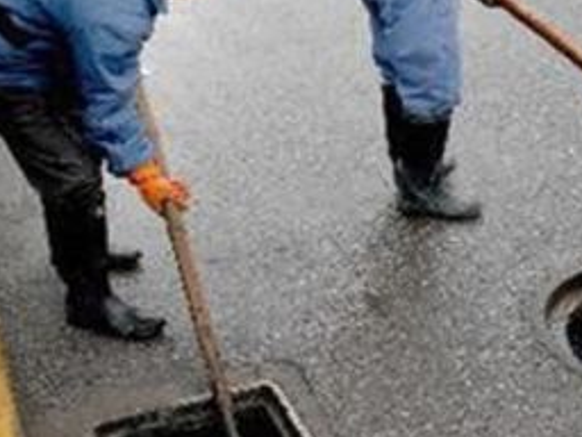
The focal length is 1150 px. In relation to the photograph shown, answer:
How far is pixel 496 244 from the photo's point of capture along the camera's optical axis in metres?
3.90

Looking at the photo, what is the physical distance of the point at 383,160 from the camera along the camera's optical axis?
4.59 m

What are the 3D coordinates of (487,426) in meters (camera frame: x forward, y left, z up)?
(2.96, -0.51, -0.53)

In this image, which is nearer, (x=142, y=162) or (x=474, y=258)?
(x=142, y=162)

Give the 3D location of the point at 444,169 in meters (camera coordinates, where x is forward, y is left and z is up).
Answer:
(4.28, -0.57, 0.18)

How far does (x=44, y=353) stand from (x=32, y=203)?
998mm

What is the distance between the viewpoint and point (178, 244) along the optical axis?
2897 millimetres

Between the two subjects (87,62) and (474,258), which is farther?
(474,258)

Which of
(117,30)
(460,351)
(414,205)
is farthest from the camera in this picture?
(414,205)

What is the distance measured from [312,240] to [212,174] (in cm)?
69

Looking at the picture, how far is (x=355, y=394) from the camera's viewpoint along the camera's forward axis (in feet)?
10.2

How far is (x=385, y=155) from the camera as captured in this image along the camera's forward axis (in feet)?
15.2

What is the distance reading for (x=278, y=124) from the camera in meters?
4.98

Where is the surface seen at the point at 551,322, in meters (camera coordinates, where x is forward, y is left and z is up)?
(3.47, -0.79, -0.32)

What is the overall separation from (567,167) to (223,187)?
136 cm

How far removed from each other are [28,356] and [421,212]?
1.51 m

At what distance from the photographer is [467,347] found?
3303 millimetres

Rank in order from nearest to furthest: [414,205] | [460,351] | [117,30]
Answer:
[117,30] < [460,351] < [414,205]

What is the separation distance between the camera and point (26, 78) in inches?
122

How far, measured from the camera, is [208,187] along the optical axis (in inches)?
171

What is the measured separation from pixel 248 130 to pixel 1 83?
6.24 feet

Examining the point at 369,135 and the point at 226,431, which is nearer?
the point at 226,431

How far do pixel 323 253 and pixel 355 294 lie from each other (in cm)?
29
